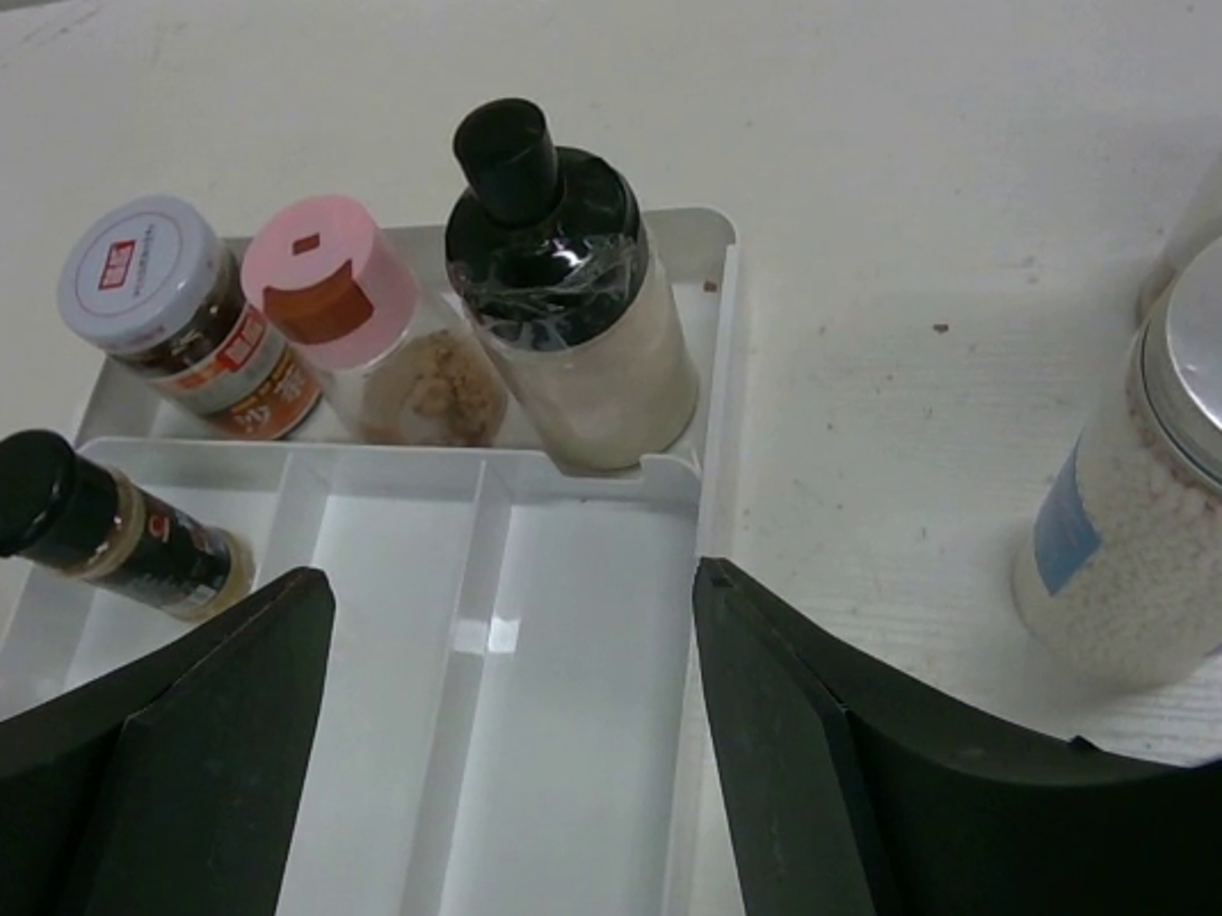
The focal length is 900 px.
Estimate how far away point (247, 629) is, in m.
0.112
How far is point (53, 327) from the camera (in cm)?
46.6
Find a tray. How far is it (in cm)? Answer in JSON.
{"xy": [494, 837], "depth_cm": 29.6}
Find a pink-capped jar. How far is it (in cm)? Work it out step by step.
Pixel: (407, 378)
Edges: (320, 378), (428, 294)
Apparent size = sqrt((428 - 320)^2 + (378 - 294)^2) = 137 px
True size ≈ 4.6 cm
Depth = focal length * true size / apparent size = 900 * 4.6 / 137 = 30.2 cm
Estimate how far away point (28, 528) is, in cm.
26.7
